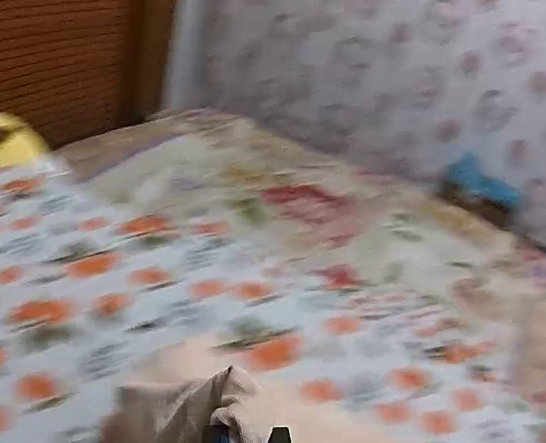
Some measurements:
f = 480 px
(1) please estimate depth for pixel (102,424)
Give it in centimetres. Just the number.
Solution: 24.0
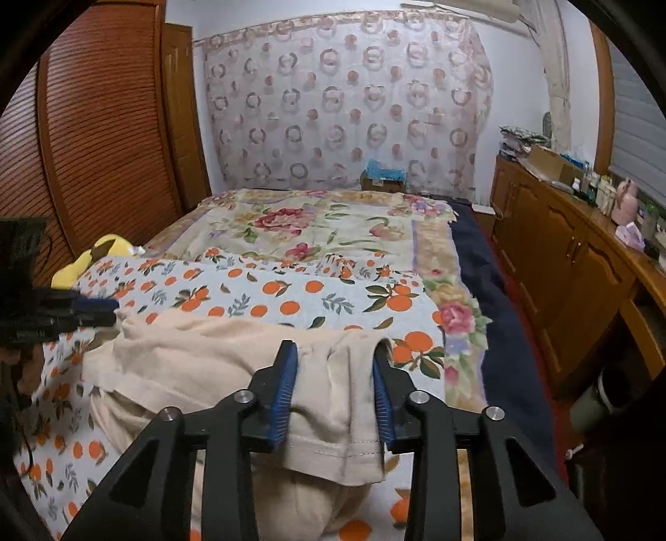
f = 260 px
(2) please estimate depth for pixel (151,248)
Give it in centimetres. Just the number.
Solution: 93.1
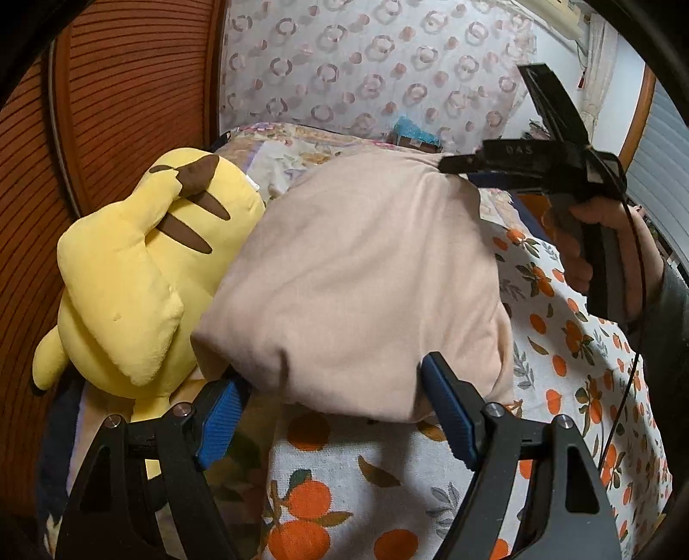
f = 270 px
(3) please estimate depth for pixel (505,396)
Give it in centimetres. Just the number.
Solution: 12.0
